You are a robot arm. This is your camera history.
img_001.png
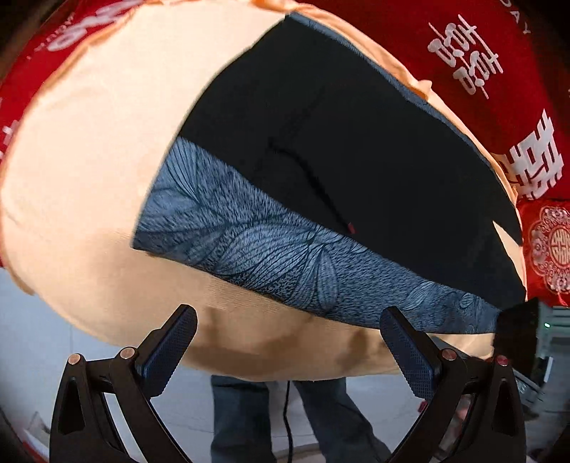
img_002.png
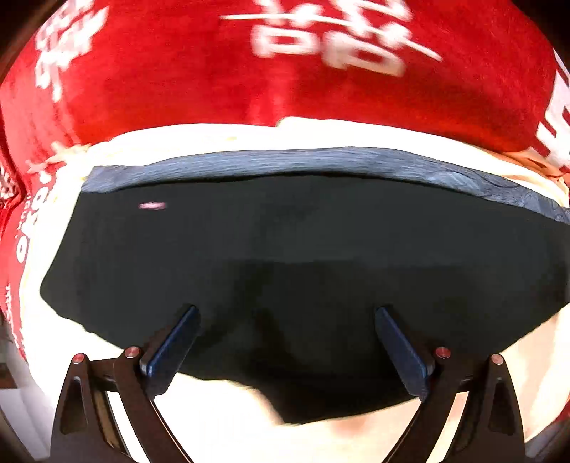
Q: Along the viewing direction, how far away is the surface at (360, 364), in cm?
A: Estimated at 10.9 cm.
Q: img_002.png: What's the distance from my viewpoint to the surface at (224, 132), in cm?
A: The camera is 23.4 cm from the surface at (224, 132).
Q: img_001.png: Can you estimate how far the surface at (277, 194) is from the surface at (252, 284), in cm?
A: Estimated: 5.3 cm.
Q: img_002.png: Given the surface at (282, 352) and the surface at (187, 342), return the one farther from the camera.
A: The surface at (282, 352).
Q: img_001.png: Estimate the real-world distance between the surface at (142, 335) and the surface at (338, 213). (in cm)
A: I'd say 16.1 cm.
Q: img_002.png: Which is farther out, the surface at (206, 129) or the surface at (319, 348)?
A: The farther one is the surface at (206, 129).
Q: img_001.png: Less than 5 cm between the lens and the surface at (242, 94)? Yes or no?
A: no
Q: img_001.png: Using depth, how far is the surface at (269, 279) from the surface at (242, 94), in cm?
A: ~11.9 cm
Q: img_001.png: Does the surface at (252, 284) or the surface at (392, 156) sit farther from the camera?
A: My answer is the surface at (392, 156).
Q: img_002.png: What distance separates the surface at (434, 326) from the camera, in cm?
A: 11.0 cm from the camera.
